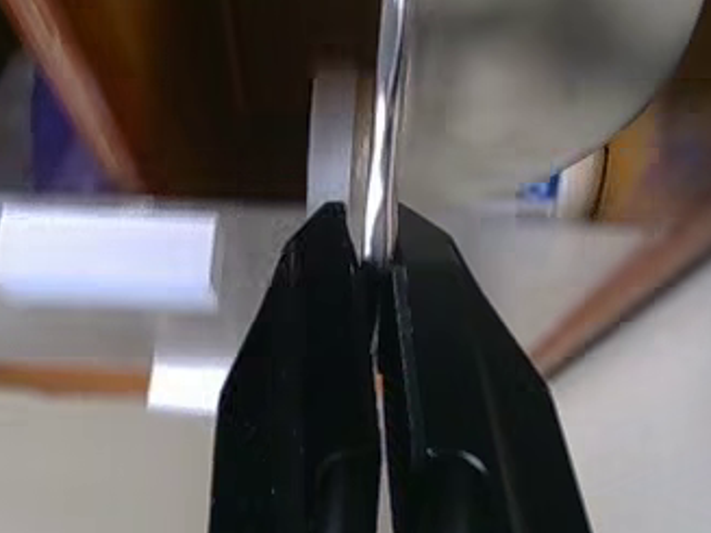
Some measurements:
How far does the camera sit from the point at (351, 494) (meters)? 0.074m.
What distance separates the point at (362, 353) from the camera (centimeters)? 8.2cm.
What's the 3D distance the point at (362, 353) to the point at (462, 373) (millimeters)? 9mm.
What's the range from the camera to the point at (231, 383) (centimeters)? 8.1cm.
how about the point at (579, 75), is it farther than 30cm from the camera No.
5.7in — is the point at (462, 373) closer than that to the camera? Yes.
